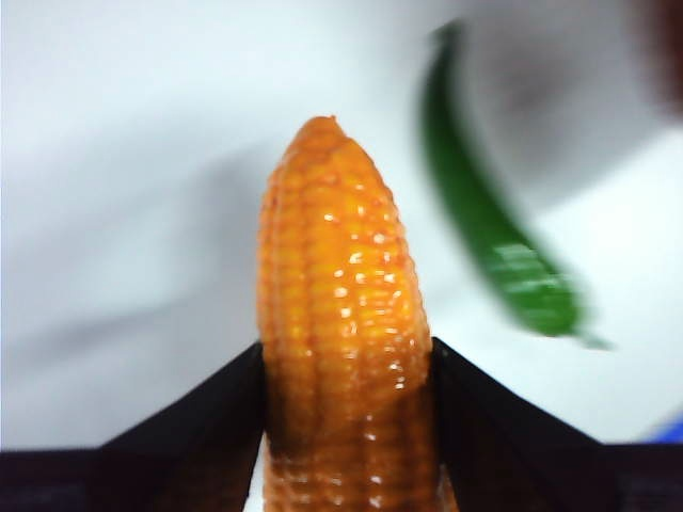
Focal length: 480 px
Question: How much farther from the viewer is pixel (619, 130) than the corn located at (342, 352), in metres?
Answer: Roughly 0.145 metres

Question: What distance separates pixel (406, 444) from the camera, in metres?
Answer: Roughly 0.104 metres

Question: How much further from the lens than pixel (265, 300) is pixel (408, 34), in metres?
Answer: Roughly 0.115 metres

Question: Find the distance between pixel (36, 91) and the camera. (in metres)
Answer: Roughly 0.202 metres

Question: Compute the depth of pixel (296, 248) in camera coordinates. (in metres)
Answer: Roughly 0.111 metres

Question: What's the range from the camera to pixel (383, 384), in metres?
Answer: Roughly 0.105 metres

Question: Q: distance between the corn located at (342, 352) and pixel (265, 300), in metres?
Answer: Roughly 0.024 metres

